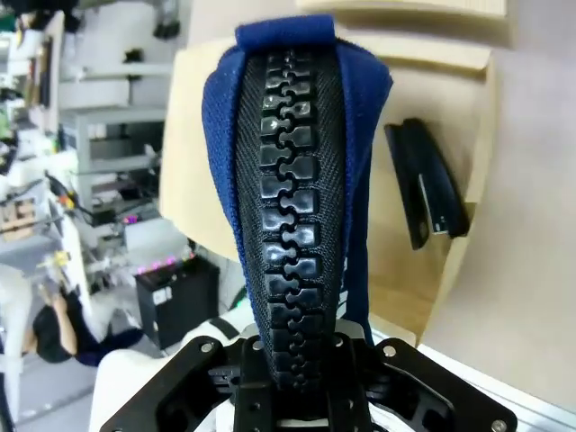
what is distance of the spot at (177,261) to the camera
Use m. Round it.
Approx. 2.06 metres

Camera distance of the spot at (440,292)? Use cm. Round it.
Approx. 23 centimetres

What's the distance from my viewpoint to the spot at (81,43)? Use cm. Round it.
Approx. 305 centimetres

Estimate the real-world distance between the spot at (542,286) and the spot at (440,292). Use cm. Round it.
Approx. 12 centimetres

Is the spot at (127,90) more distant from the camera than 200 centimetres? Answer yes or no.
Yes

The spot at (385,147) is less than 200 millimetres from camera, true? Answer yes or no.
No

